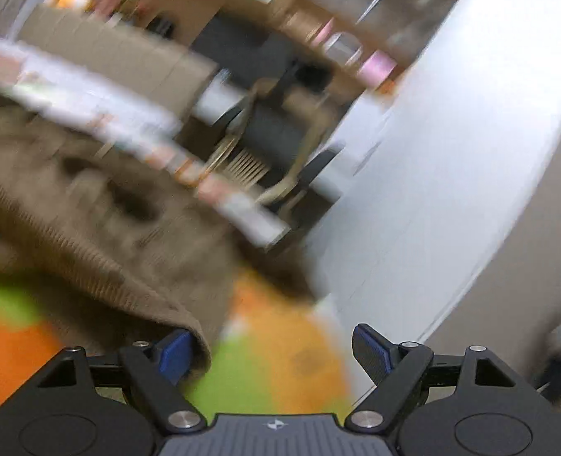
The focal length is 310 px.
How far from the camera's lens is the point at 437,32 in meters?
1.583

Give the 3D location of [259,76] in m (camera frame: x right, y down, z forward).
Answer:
(-0.125, -0.925, 1.722)

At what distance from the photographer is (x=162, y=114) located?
51.37 inches

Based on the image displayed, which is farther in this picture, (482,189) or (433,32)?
(433,32)

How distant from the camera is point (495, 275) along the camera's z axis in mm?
527

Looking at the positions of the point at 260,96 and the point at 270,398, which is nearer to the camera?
the point at 270,398

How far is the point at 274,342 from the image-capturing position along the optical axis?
0.252 m

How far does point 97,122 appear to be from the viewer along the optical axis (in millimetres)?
524

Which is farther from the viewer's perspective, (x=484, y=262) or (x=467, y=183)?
(x=467, y=183)

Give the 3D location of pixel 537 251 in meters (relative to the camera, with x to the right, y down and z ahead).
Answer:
(0.573, 0.035, 0.512)

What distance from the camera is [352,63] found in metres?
1.734

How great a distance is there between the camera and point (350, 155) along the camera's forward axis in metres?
1.655

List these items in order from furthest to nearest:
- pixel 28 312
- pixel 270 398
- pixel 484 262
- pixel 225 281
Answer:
pixel 484 262
pixel 225 281
pixel 270 398
pixel 28 312

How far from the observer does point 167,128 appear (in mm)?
1221

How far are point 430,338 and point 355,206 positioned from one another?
0.879 m

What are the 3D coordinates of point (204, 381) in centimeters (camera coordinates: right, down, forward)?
(-4.6, 9.3, 16.7)

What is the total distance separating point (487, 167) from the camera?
2.134 feet

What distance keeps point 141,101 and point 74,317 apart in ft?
4.859

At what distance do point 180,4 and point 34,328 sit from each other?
2288 millimetres

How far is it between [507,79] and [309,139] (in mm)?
780

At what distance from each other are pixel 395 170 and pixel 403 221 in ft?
1.116

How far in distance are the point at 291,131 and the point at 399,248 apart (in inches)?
35.09

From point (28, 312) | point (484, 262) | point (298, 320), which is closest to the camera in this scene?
point (28, 312)
